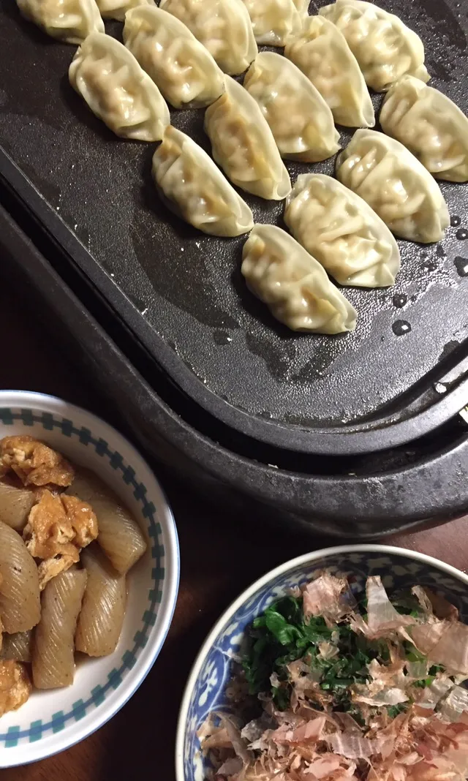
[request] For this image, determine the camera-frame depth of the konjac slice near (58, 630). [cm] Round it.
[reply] 42 cm
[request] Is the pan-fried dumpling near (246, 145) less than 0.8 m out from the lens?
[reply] Yes
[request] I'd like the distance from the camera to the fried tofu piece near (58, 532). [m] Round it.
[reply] 0.42 m
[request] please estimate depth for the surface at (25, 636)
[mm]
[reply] 429 mm
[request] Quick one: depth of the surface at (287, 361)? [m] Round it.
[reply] 0.46 m
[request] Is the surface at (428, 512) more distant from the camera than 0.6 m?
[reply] No
